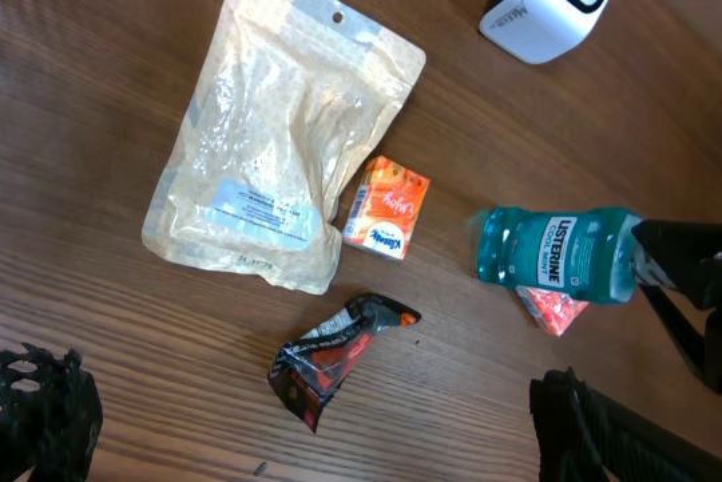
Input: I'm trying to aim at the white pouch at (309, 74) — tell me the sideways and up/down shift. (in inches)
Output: left by 0.3 inches, up by 1.7 inches
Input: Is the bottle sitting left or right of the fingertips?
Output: right
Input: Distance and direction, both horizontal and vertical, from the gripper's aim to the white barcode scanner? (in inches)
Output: right by 7.7 inches, up by 2.9 inches
